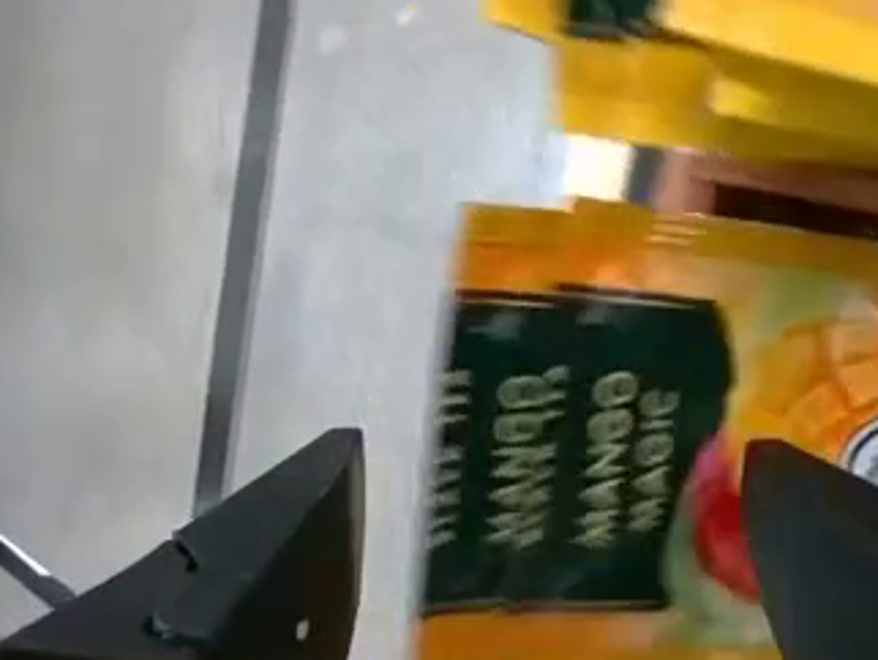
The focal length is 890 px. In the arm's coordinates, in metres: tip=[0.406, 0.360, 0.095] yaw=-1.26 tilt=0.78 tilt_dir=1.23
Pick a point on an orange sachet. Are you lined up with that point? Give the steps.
Orange sachet: pixel (833, 435)
Where the gripper would land, going straight down: (576, 472)
Error right in the image ~ 0.024 m
Error up in the image ~ 0.005 m
Image right, in the arm's axes = (cos(yaw), sin(yaw)) = (cos(-1.26), sin(-1.26)) = (0.306, -0.952)
Image up, in the arm's axes = (-sin(yaw), cos(yaw)) = (0.952, 0.306)
Move = error right * image right + error up * image up = 0.024 * (0.306, -0.952) + 0.005 * (0.952, 0.306) = (0.012, -0.021) m
New position = tip + move = (0.406, 0.360) + (0.012, -0.021) = (0.418, 0.339) m
Distance to move = sqrt(0.012**2 + (-0.021)**2) = 0.024 m
Lined up (within 0.02 m)? 0.024 >= 0.02, so no
